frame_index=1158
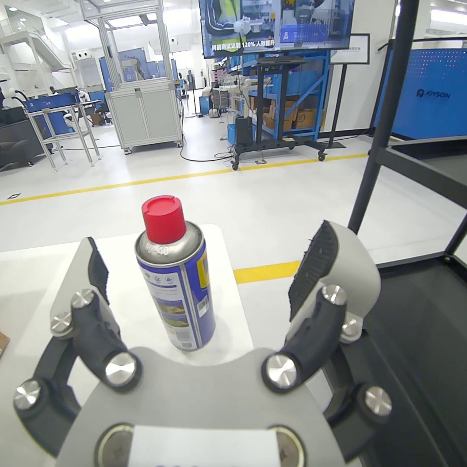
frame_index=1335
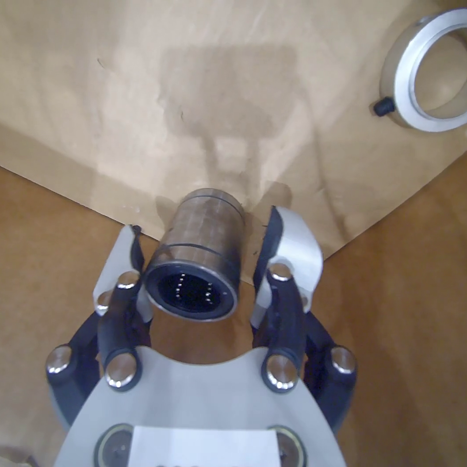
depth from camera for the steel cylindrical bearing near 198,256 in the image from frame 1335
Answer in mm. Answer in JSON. {"answer_mm": 97}
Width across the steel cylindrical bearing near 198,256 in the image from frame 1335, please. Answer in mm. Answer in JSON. {"answer_mm": 44}
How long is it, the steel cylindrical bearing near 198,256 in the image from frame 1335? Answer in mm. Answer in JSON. {"answer_mm": 81}
